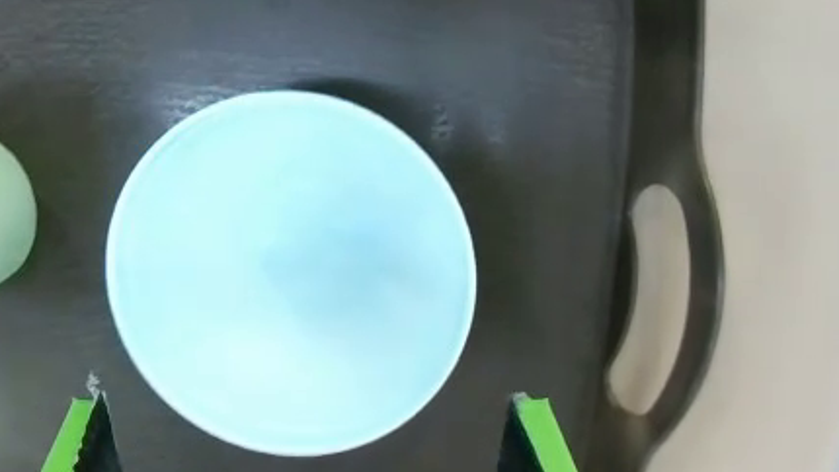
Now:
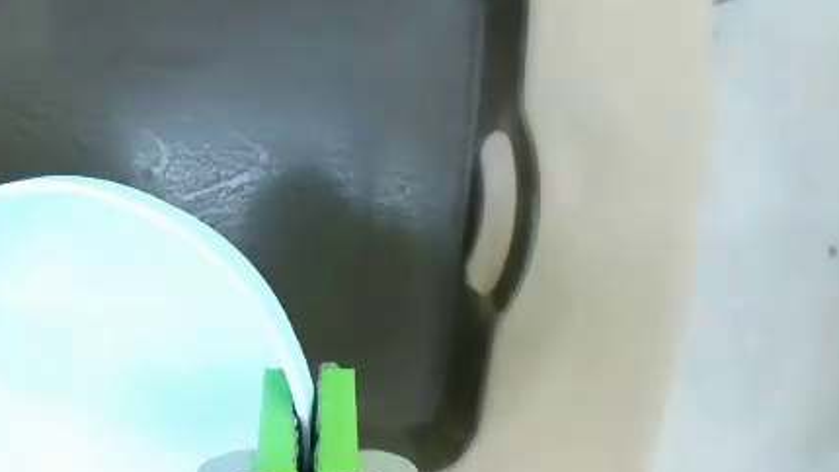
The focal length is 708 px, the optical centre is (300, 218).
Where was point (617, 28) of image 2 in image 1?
[808, 23]
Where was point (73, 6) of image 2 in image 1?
[26, 20]
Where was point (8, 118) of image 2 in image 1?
out of view
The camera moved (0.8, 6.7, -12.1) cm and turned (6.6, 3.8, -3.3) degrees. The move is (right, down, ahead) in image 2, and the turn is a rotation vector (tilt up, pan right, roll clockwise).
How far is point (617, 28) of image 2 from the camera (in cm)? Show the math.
Same point in image 1: (808, 23)
Lens distortion: too large to triangulate
Depth ≈ 35.6 cm
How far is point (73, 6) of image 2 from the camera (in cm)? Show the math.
Same point in image 1: (26, 20)
Lens distortion: too large to triangulate
Depth ≈ 38.5 cm
